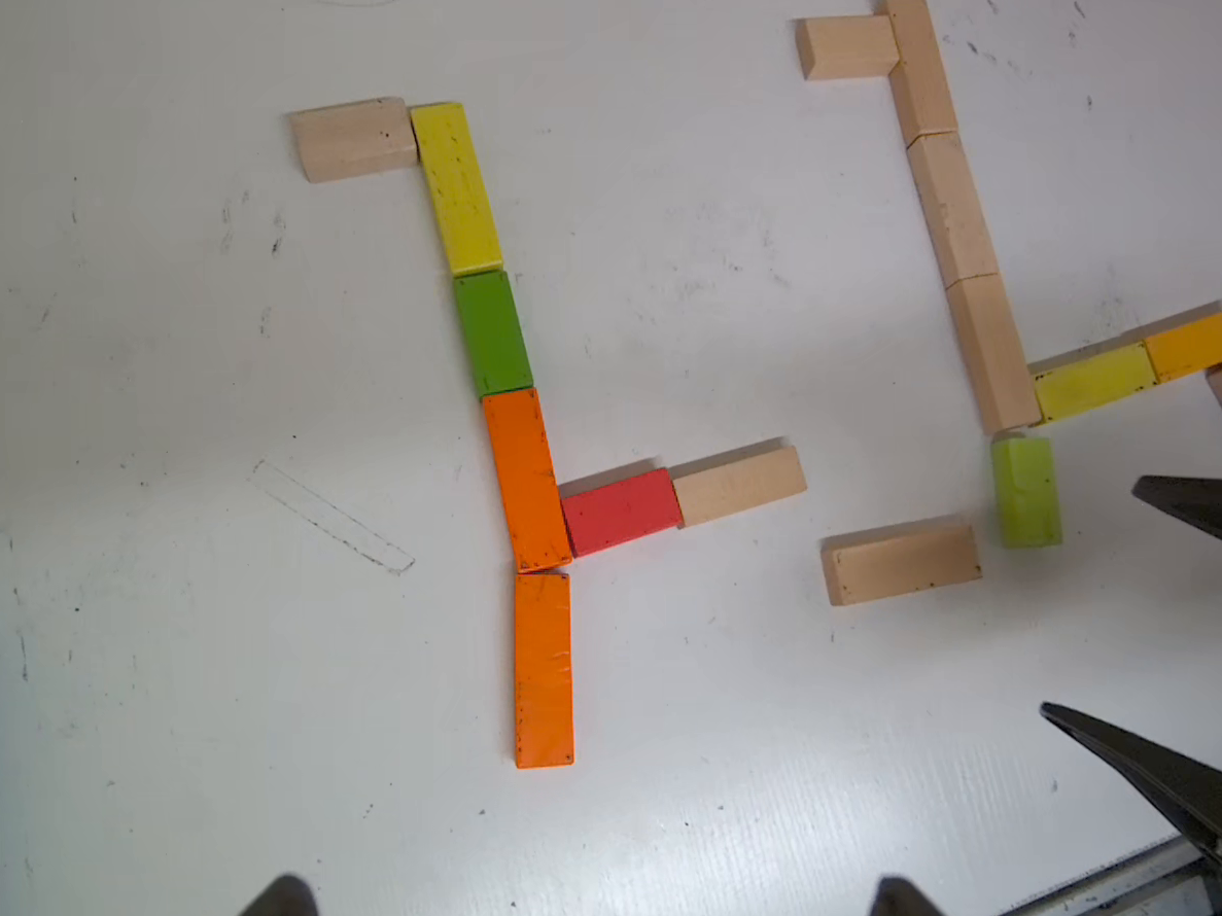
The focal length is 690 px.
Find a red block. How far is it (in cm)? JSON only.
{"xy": [619, 511], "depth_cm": 35.7}
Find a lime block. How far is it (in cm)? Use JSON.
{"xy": [1026, 490], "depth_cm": 40.0}
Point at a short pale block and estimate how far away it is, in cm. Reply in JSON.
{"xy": [355, 139], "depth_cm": 36.7}
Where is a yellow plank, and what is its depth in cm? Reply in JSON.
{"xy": [458, 185], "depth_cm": 37.0}
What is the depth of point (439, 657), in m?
0.34
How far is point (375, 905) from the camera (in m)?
0.33
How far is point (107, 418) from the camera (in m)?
0.33
